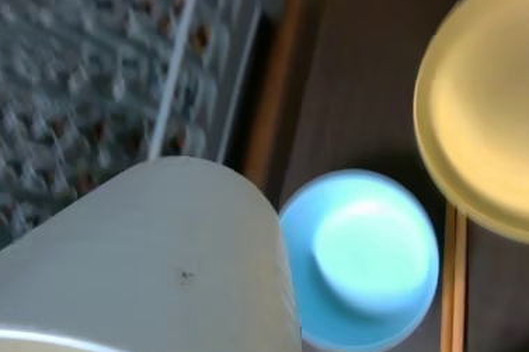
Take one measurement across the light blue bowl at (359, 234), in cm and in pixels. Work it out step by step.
Real size ≈ 12.9 cm
Edges: (346, 170), (382, 351)
Size in pixels = √((382 - 346)² + (351 - 170)²) = 185 px
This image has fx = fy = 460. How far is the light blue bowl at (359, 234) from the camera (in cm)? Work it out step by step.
Depth = focal length × real size / size in pixels = 460 × 12.9 / 185 = 32.1 cm
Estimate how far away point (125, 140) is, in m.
0.440
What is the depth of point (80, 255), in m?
0.077
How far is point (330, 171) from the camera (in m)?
0.365
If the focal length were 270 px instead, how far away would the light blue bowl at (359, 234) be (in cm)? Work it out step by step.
Depth = focal length × real size / size in pixels = 270 × 12.9 / 185 = 18.8 cm
